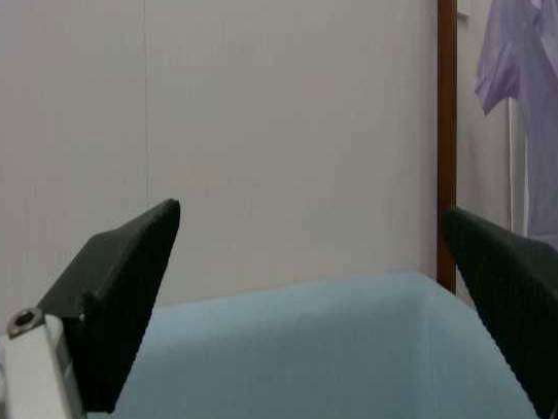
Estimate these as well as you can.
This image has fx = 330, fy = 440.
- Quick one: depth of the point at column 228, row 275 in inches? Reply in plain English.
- The point at column 228, row 275 sits 24.0 inches from the camera.
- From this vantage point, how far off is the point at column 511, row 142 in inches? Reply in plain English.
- The camera's distance to the point at column 511, row 142 comes out to 41.4 inches.
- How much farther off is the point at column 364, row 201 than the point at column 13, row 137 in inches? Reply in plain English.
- The point at column 364, row 201 is more remote from the camera than the point at column 13, row 137 by 12.1 inches.
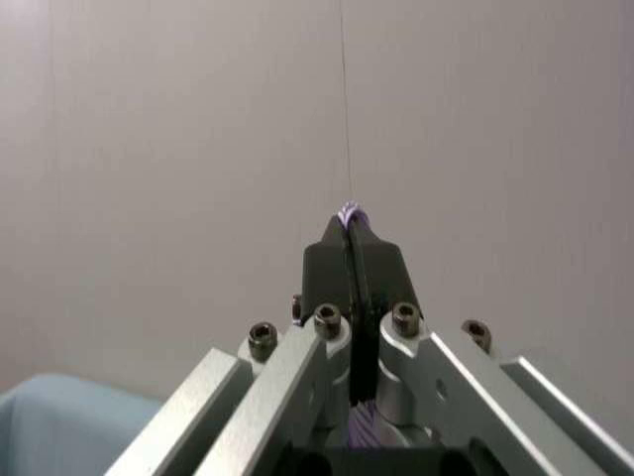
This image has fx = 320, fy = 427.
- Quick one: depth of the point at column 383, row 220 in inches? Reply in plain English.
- The point at column 383, row 220 sits 19.7 inches from the camera.
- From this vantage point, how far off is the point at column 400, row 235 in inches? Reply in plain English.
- The camera's distance to the point at column 400, row 235 comes out to 19.1 inches.
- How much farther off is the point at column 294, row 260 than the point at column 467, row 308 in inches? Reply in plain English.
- The point at column 294, row 260 is more remote from the camera than the point at column 467, row 308 by 5.7 inches.
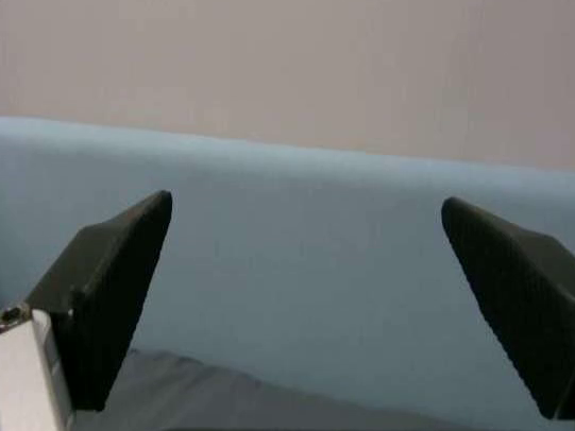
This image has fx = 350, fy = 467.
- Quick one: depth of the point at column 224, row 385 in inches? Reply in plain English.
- The point at column 224, row 385 sits 28.7 inches from the camera.
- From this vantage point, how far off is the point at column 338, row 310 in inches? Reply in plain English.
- The camera's distance to the point at column 338, row 310 comes out to 27.9 inches.
